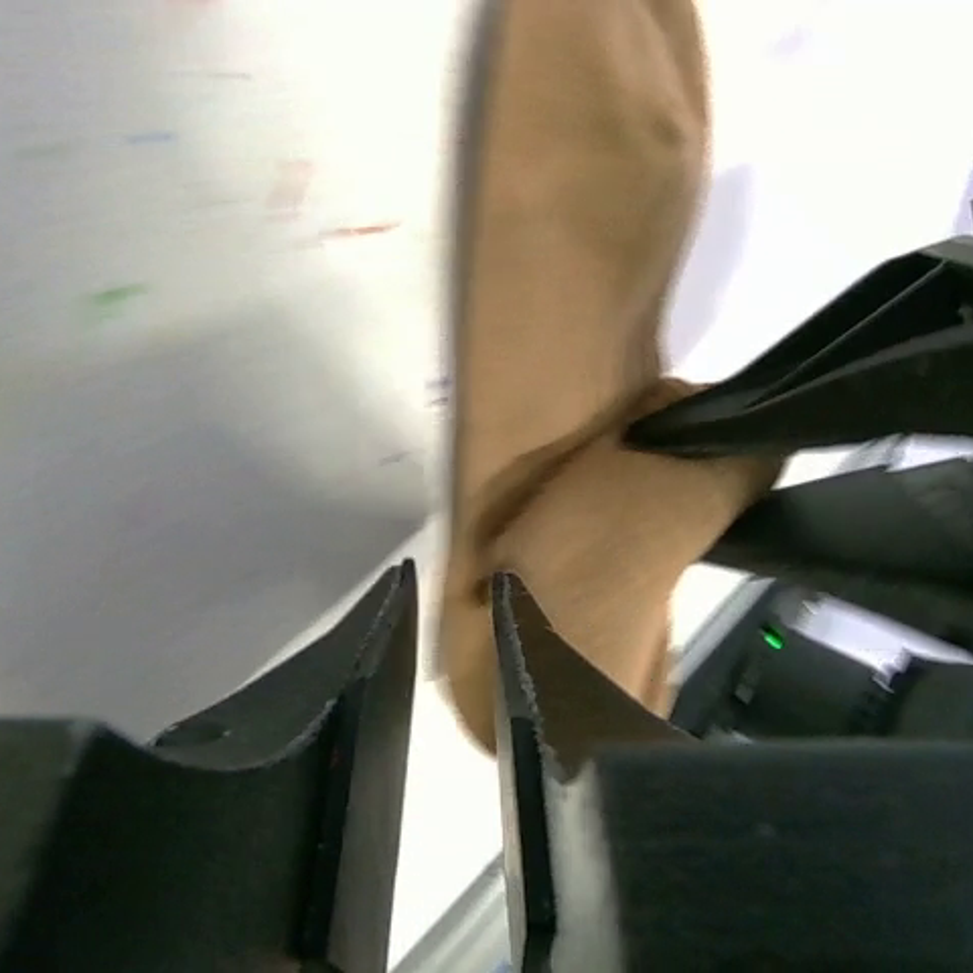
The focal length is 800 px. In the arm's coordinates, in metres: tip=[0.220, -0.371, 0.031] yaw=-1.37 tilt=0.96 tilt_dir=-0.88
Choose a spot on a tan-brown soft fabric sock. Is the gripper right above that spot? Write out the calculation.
Tan-brown soft fabric sock: at (590, 122)
Where the gripper would land: (379, 549)
Error right in the picture ≈ 0.049 m
Error up in the picture ≈ 0.078 m
Picture right, in the arm's axes = (cos(yaw), sin(yaw)) = (cos(-1.37), sin(-1.37)) = (0.199, -0.980)
Picture up, in the arm's axes = (-sin(yaw), cos(yaw)) = (0.980, 0.199)
Move = error right * picture right + error up * picture up = 0.049 * (0.199, -0.980) + 0.078 * (0.980, 0.199) = (0.086, -0.032) m
Target = tip + move = (0.220, -0.371) + (0.086, -0.032) = (0.306, -0.403) m
Length of the move = sqrt(0.086^2 + (-0.032)^2) = 0.092 m
Lined up (within 0.02 m)? 0.092 >= 0.02, so no
